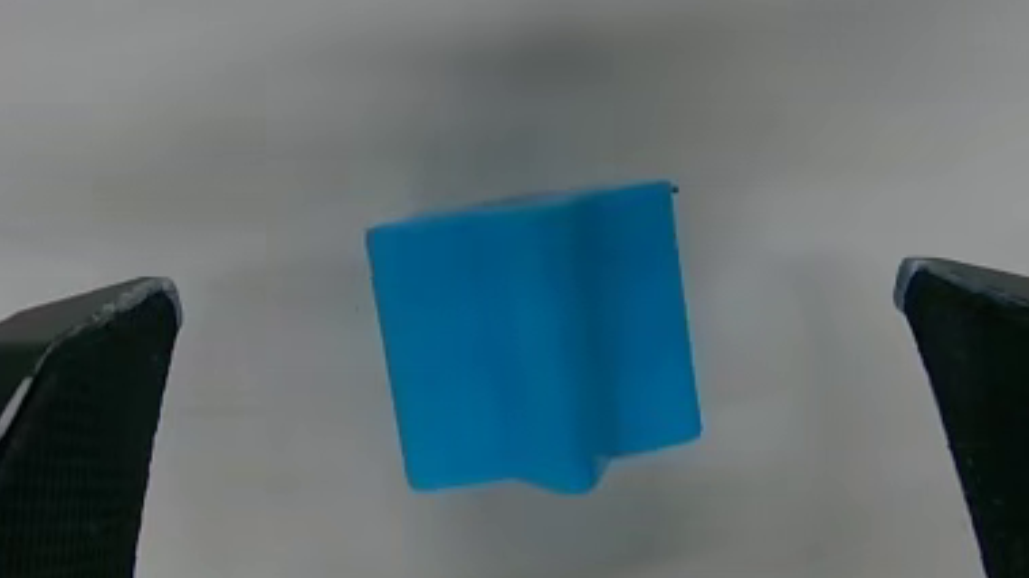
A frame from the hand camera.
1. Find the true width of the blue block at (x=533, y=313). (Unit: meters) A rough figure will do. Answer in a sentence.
Edge to edge, the blue block at (x=533, y=313) spans 0.03 m.
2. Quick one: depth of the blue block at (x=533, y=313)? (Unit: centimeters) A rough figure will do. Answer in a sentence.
The camera sees the blue block at (x=533, y=313) at a depth of 10 cm.
